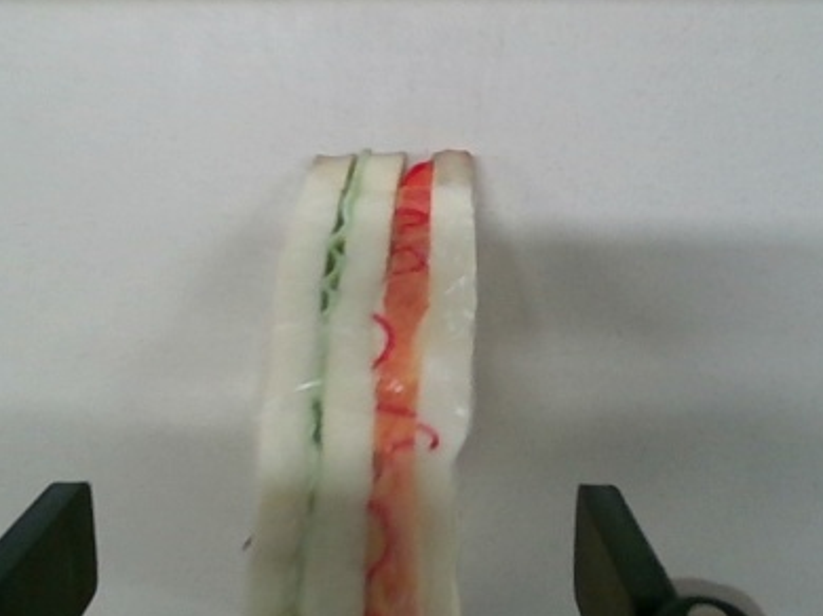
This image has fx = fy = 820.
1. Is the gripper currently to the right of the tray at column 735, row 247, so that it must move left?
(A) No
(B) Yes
A
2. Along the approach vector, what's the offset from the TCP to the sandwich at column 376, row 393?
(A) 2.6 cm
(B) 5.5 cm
A
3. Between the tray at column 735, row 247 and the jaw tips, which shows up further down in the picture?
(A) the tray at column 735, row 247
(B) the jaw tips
B
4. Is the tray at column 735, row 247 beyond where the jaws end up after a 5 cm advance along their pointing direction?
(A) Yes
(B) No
A
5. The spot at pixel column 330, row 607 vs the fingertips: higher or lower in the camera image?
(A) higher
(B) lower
B
